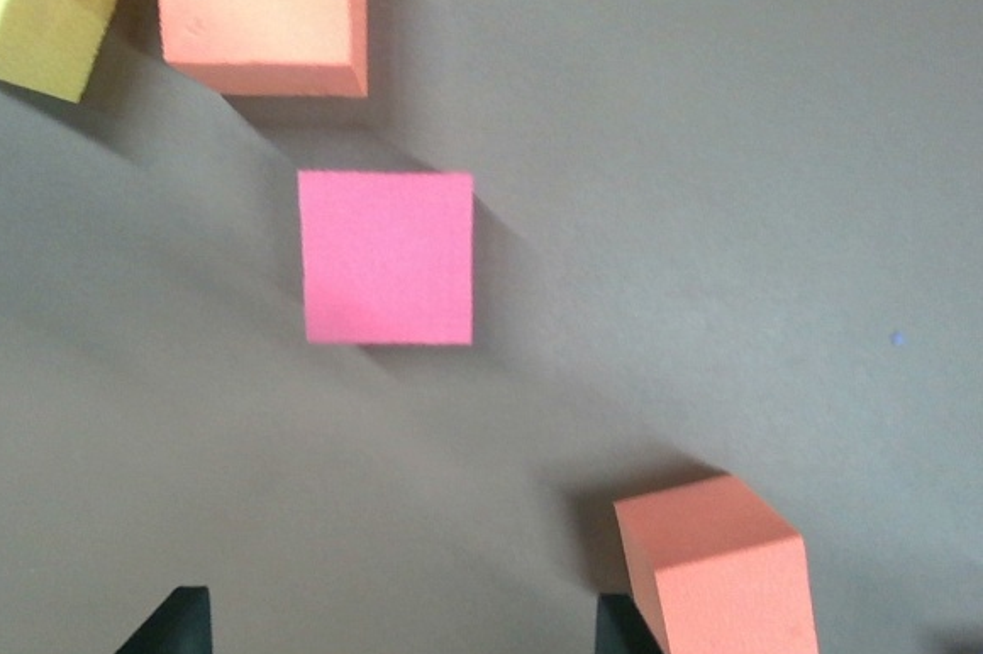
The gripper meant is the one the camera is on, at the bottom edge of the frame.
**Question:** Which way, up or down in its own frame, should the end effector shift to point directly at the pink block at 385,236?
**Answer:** up

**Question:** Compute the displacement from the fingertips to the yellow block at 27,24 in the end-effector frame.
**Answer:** left: 0.132 m / up: 0.177 m / forward: 0.072 m

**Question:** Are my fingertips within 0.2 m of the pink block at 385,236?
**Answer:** yes

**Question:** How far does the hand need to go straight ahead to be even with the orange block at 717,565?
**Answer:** 0.092 m

